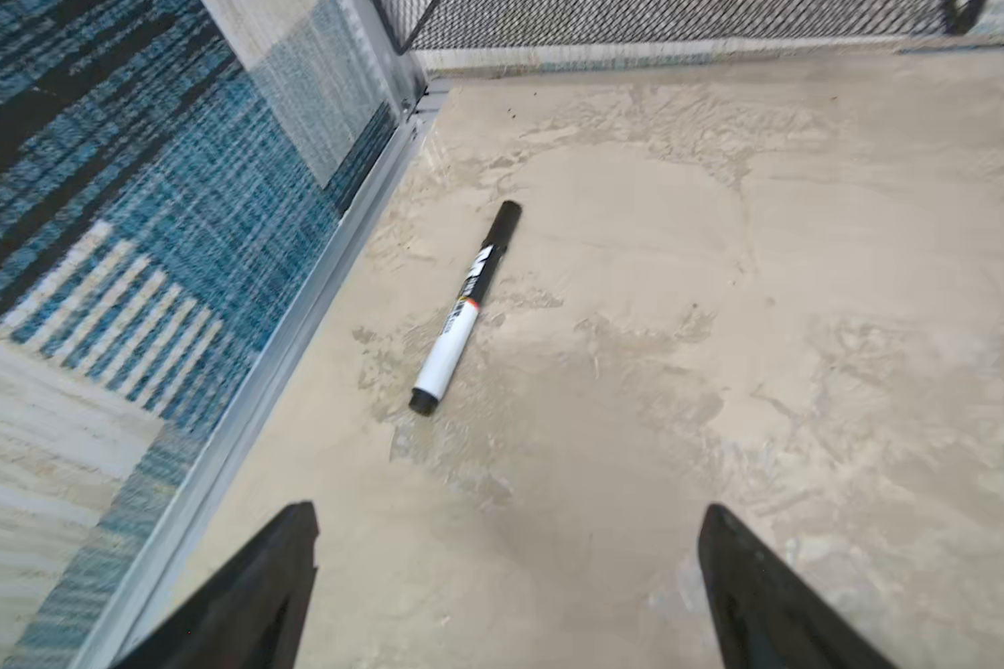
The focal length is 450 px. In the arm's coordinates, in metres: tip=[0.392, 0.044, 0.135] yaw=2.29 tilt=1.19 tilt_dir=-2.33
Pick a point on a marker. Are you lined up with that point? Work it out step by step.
Marker: at (441, 362)
Going straight down, the gripper lands at: (560, 608)
Error right in the image ≈ -0.054 m
Error up in the image ≈ 0.105 m
Image right, in the arm's axes = (cos(yaw), sin(yaw)) = (cos(2.29), sin(2.29)) = (-0.659, 0.752)
Image up, in the arm's axes = (-sin(yaw), cos(yaw)) = (-0.752, -0.659)
Move = error right × image right + error up × image up = -0.054 × (-0.659, 0.752) + 0.105 × (-0.752, -0.659) = (-0.043, -0.110) m
New position = tip + move = (0.392, 0.044) + (-0.043, -0.110) = (0.349, -0.066) m
Distance to move = √((-0.043)² + (-0.110)²) = 0.118 m
Lined up (within 0.02 m)? 0.118 ≥ 0.02, so no
